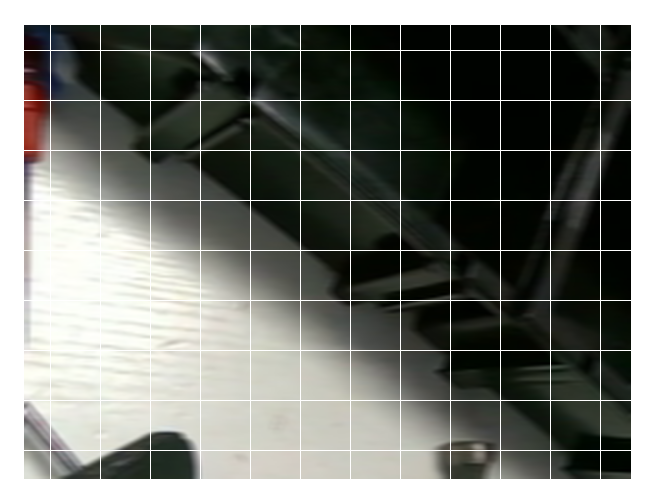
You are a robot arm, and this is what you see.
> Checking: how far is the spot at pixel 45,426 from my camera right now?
28.0cm
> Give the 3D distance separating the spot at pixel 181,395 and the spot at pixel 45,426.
4.9cm
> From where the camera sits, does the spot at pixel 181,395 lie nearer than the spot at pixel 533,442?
yes
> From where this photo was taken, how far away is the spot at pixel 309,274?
34.8cm
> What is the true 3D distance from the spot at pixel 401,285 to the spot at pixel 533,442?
12.9cm
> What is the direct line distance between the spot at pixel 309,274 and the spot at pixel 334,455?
7.1cm
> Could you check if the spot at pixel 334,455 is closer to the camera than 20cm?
no
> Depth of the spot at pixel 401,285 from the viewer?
31.4cm
